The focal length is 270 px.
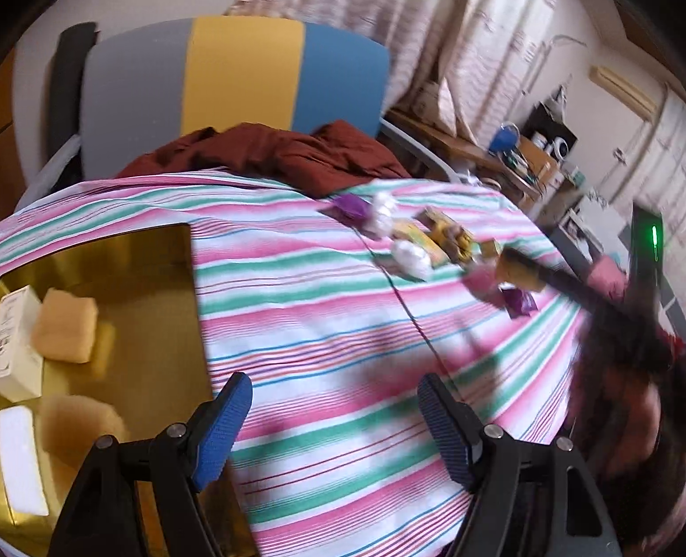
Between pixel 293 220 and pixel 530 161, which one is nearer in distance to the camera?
pixel 293 220

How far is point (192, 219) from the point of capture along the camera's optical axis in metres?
0.293

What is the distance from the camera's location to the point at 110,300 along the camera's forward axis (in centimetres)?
19.7

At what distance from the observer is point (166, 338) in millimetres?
196

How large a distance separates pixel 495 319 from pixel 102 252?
0.479 m

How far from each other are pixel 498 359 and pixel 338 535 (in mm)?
263

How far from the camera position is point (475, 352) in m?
0.280

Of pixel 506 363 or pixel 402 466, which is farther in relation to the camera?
pixel 506 363

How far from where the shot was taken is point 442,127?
1135 millimetres

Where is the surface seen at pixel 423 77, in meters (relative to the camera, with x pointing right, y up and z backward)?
(0.407, 1.012, -1.044)

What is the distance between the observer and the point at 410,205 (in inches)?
18.95

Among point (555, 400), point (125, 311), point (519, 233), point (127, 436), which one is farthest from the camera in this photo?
point (519, 233)

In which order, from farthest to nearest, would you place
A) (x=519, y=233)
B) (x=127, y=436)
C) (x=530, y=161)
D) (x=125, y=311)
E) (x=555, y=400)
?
(x=530, y=161)
(x=519, y=233)
(x=555, y=400)
(x=125, y=311)
(x=127, y=436)

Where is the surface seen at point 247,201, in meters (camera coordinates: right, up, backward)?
(-0.132, 0.109, -0.354)

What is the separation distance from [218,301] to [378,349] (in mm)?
156

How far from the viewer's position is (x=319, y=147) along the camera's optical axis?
424mm

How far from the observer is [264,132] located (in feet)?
1.275

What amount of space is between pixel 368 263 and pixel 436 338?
119mm

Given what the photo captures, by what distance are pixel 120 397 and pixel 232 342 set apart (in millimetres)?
114

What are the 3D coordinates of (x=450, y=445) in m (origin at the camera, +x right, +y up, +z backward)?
(0.036, -0.054, -0.073)

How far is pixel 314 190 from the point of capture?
383mm

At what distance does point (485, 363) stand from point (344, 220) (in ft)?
0.858

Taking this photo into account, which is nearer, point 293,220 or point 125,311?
point 125,311
